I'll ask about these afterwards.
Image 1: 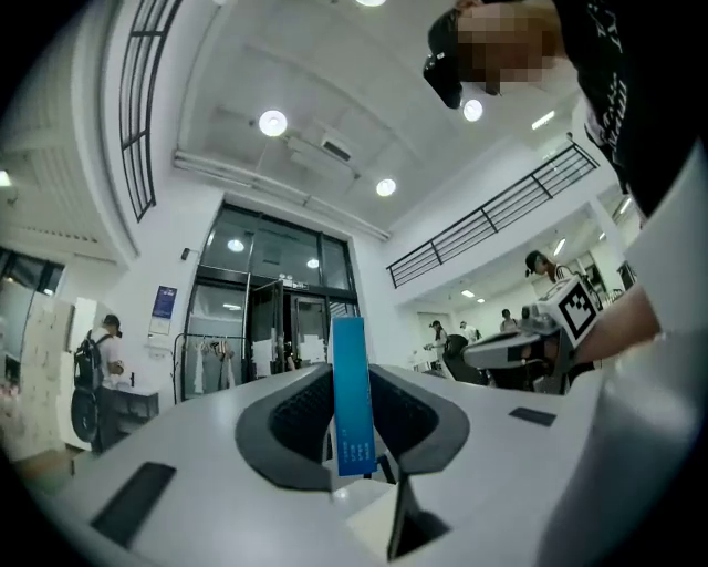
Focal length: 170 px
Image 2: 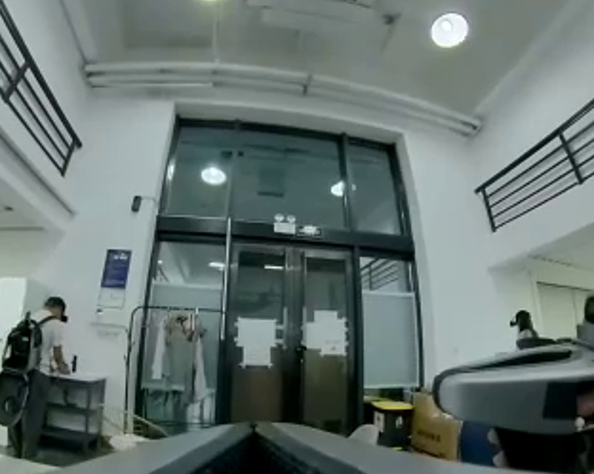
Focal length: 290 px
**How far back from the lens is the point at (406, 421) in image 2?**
2.77 m

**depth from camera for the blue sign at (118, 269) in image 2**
2.72 m

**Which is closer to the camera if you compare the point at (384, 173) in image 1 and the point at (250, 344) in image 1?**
The point at (250, 344) in image 1

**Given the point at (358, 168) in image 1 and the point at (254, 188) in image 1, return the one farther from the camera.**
The point at (358, 168) in image 1

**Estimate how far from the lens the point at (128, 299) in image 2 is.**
2.62 m

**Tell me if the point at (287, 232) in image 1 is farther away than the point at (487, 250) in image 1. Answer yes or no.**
Yes

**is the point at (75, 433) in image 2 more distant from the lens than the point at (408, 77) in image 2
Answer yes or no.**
No

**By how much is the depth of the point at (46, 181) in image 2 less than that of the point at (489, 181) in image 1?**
0.74 m

